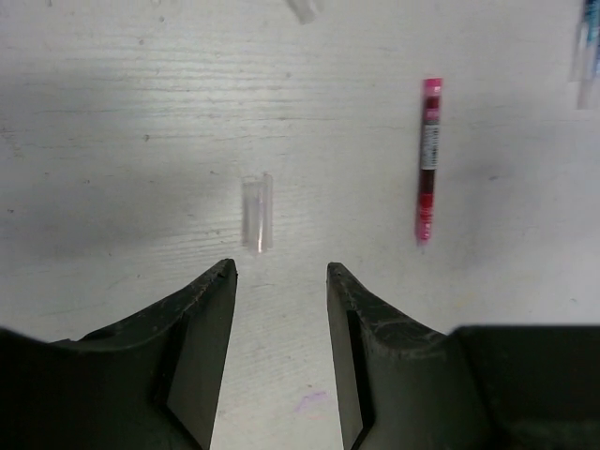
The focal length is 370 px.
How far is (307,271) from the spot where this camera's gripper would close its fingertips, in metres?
0.09

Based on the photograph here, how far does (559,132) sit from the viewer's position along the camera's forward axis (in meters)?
0.32

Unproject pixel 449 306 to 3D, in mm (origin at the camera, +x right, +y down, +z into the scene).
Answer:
(135, 67, 316)

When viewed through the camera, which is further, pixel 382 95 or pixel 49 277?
pixel 382 95

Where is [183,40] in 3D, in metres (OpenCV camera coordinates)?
(-0.052, -0.088, 0.172)

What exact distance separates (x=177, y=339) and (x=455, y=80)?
0.819ft

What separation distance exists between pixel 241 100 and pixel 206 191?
0.05 m

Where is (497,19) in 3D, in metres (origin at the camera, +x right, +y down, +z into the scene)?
(0.140, -0.144, 0.250)

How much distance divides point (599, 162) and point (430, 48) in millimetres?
249

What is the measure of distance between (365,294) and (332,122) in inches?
5.46

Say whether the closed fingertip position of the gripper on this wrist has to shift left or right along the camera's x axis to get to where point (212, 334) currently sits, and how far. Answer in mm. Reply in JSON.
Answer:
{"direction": "left", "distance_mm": 20}

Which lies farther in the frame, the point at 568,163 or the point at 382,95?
the point at 568,163

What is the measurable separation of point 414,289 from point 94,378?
0.27 metres

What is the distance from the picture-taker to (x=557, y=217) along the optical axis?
0.35 meters

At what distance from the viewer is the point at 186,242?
20.0 cm

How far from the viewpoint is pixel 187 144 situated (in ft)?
0.61

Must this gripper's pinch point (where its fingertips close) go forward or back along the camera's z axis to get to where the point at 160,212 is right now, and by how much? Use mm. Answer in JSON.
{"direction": "forward", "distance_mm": 40}

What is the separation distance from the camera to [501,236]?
0.32 metres

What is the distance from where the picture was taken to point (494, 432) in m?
0.03

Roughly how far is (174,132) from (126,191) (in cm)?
3.8

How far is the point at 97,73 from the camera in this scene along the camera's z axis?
0.16 m

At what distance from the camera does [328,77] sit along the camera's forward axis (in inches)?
8.22

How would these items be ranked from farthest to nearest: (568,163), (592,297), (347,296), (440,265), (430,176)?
(592,297)
(568,163)
(440,265)
(430,176)
(347,296)

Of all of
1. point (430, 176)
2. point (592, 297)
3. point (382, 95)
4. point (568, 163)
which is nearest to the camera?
point (382, 95)

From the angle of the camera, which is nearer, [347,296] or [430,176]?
[347,296]

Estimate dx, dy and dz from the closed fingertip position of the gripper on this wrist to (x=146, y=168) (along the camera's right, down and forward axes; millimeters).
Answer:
(-67, -46, 31)

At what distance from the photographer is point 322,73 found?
0.21 m
